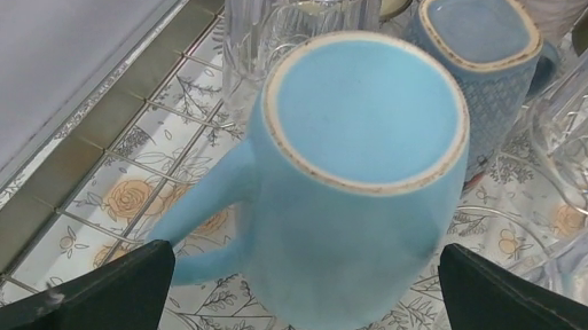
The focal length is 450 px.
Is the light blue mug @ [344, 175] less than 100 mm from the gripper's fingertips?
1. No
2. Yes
2
